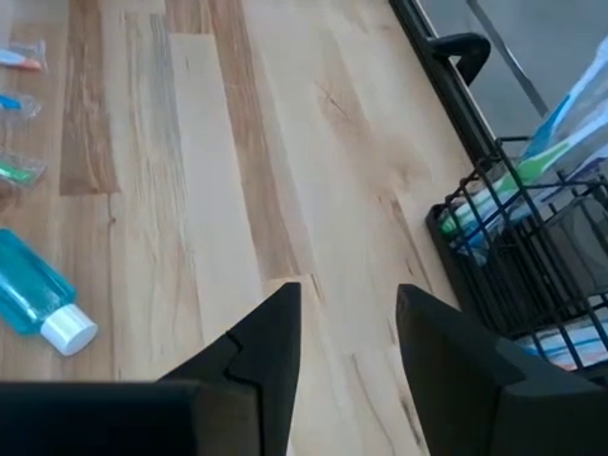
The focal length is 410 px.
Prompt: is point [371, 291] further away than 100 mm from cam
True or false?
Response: true

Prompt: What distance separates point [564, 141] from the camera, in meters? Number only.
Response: 0.224

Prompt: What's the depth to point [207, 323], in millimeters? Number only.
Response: 271

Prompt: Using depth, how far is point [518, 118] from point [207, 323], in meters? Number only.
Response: 1.890

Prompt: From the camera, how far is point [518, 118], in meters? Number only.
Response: 1.778

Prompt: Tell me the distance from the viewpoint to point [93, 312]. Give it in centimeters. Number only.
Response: 26.0

